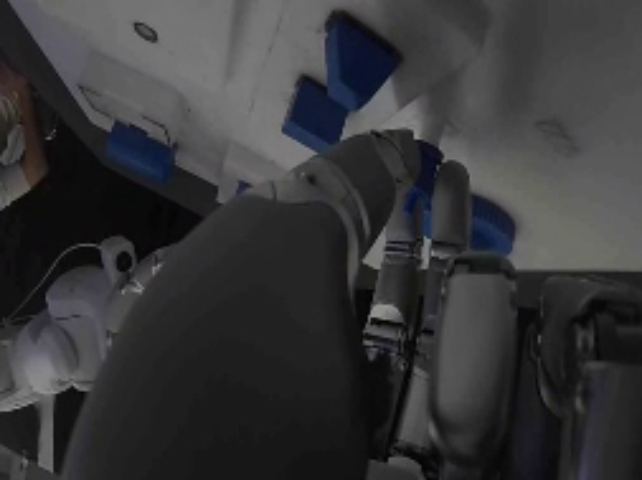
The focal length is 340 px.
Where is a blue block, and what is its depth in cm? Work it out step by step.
Position in the image: (359, 62)
Opposite edges: (328, 90), (371, 33)
Apparent size = sqrt((371 - 328)^2 + (90 - 33)^2) = 71 px
True size: about 2.0 cm
Distance from the camera = focal length * true size / apparent size = 340 * 2.0 / 71 = 9.6 cm
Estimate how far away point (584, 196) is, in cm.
12.4
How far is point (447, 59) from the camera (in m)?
0.089
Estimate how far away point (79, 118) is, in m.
0.365
